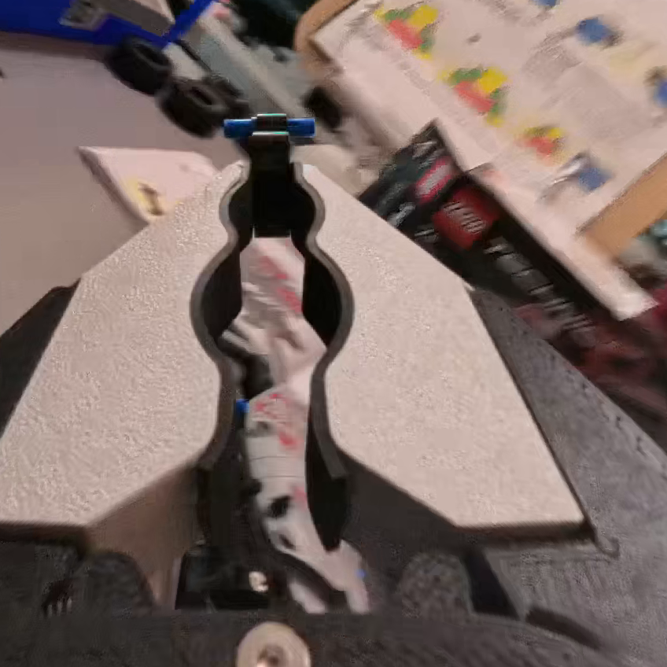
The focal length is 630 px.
The image puts the spot at pixel (576, 327) at a depth of 0.41 m.
The image puts the picture board at (580, 25) at a depth of 0.53 m.
The image puts the short black beam at (270, 193) at a depth of 0.13 m.
The image puts the spot at pixel (105, 528) at a depth of 0.07 m.
The image puts the spot at pixel (284, 523) at a depth of 0.22 m.
The image puts the spot at pixel (192, 346) at a depth of 0.08 m.
